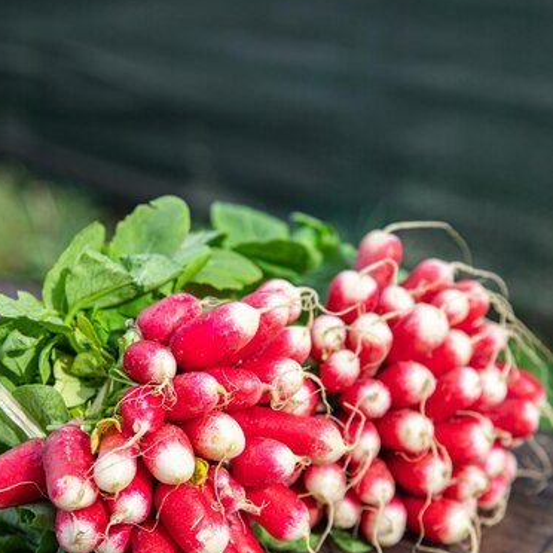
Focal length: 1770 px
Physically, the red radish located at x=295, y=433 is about 5.3 cm in length.
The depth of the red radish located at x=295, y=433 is 80.8 cm.
